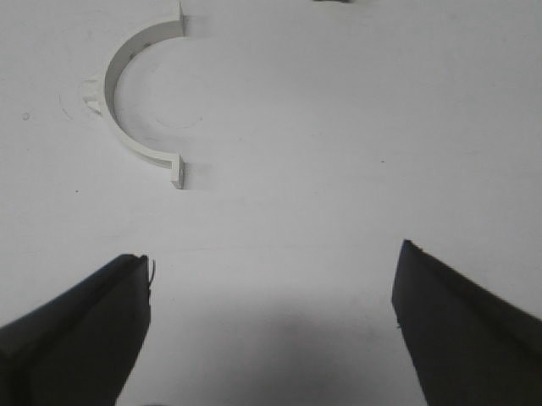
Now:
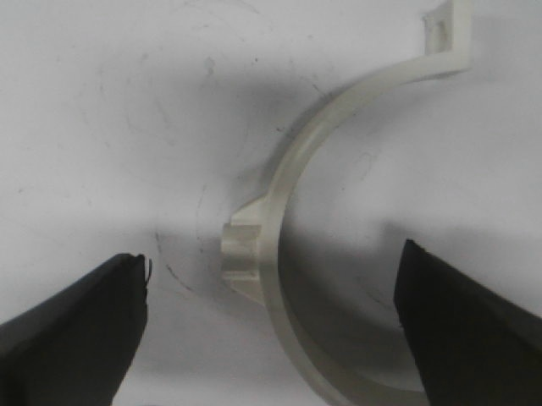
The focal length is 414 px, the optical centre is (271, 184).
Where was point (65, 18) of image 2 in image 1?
[33, 18]
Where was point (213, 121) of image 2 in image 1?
[89, 51]
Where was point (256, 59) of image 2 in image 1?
[108, 29]
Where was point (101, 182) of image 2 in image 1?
[38, 75]
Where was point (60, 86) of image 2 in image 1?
[27, 41]
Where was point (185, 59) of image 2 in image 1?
[80, 30]
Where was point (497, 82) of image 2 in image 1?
[207, 36]
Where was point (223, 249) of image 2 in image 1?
[87, 95]
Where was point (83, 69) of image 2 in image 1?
[37, 35]
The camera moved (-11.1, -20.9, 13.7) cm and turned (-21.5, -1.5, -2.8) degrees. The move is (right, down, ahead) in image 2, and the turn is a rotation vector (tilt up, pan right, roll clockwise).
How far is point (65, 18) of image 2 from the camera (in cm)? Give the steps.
Match in image 1: (33, 18)
Lens distortion: small
With the camera's turn undone = (33, 18) rotated by (21.5, 1.5, 2.8) degrees = (-2, -217)
Parallax in y = -217 − 18 = -235 px
Pixels from centre = -217 − 184 = -401 px
Depth = (focal length × move down − pixels from centre × move ahead) ÷ parallax = (414 × (-20.9) − (-401) × 13.7) ÷ (-235) = (-8652.6 − (-5493.7)) ÷ (-235) = -3158.9 ÷ (-235) = 13.4 cm
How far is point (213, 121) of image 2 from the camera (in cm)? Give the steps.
Match in image 1: (89, 51)
Lens distortion: small
With the camera's turn undone = (89, 51) rotated by (21.5, 1.5, 2.8) degrees = (74, -163)
Parallax in y = -163 − 121 = -284 px
Pixels from centre = -163 − 184 = -347 px
Depth = (focal length × move down − pixels from centre × move ahead) ÷ parallax = (414 × (-20.9) − (-347) × 13.7) ÷ (-284) = (-8652.6 − (-4753.9)) ÷ (-284) = -3898.7 ÷ (-284) = 13.7 cm
